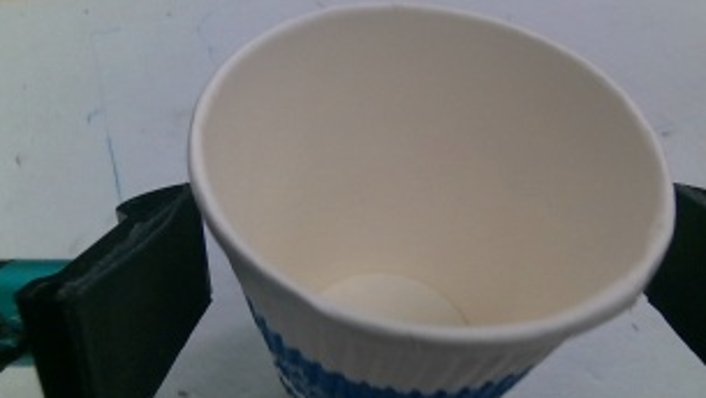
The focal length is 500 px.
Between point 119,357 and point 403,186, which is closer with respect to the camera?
point 119,357

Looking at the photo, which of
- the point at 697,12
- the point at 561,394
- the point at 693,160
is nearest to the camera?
the point at 561,394

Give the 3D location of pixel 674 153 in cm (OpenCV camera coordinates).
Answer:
(14.7, -2.1, 22.0)

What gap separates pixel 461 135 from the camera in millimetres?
105

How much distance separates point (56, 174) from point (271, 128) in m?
0.14

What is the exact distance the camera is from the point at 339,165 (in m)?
0.11

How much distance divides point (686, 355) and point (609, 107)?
11.1 centimetres

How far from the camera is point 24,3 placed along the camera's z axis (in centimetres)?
28.1

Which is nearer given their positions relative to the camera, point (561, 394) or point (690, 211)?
point (690, 211)

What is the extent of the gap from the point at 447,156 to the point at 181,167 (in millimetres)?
125

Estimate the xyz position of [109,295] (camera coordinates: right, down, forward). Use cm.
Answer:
(-3.0, 1.2, 6.5)

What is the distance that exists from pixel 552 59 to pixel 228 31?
0.713 feet

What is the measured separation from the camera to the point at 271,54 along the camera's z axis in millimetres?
91

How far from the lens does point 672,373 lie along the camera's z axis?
148mm

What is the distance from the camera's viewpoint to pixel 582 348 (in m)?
0.15

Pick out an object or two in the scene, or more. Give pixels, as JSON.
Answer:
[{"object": "cup", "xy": [413, 271]}]

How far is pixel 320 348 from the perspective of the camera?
0.06m

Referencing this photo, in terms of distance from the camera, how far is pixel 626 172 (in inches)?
3.21
